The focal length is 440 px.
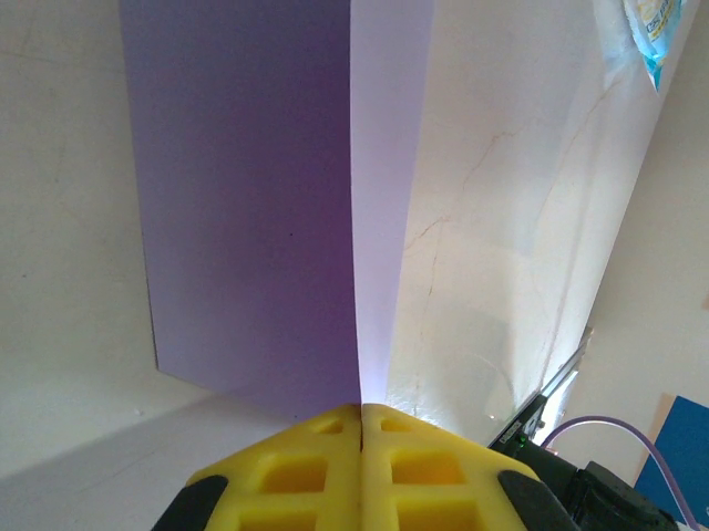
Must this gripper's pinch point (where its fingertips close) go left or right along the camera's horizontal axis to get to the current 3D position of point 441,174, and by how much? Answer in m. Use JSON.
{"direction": "right", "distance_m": 0.033}

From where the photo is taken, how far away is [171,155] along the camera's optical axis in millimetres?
79

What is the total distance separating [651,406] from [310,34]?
738 mm

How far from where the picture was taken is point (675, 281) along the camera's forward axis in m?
0.568

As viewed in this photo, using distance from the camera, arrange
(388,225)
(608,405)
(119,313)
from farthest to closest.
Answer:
(608,405)
(388,225)
(119,313)

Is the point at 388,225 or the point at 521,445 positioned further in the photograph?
the point at 521,445

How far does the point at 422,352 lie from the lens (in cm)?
21.9

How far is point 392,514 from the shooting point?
5.5cm

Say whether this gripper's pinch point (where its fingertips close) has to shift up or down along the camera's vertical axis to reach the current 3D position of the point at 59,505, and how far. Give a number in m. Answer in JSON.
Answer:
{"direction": "down", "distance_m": 0.020}

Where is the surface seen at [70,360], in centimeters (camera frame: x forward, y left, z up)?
(9.0, 5.9, -2.0)

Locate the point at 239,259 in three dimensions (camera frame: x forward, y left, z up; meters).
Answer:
(0.084, 0.022, 0.001)

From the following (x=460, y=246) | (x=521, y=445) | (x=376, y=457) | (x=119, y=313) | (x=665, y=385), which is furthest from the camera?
(x=665, y=385)

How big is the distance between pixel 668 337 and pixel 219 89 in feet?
2.276

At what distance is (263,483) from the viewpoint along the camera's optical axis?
2.53 inches

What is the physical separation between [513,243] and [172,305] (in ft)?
0.715

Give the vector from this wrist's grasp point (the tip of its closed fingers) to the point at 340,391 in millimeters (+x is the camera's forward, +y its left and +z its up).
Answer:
(1, 5, 7)

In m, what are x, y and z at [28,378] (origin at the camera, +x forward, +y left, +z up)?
(0.085, 0.064, -0.022)

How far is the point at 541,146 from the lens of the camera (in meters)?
0.247

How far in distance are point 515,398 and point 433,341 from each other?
237 mm

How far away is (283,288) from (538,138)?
207 mm

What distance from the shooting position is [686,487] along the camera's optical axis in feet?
1.941

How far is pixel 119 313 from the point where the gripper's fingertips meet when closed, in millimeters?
58

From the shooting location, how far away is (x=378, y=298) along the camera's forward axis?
0.562ft

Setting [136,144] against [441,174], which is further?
[441,174]

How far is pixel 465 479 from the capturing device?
6.3 centimetres
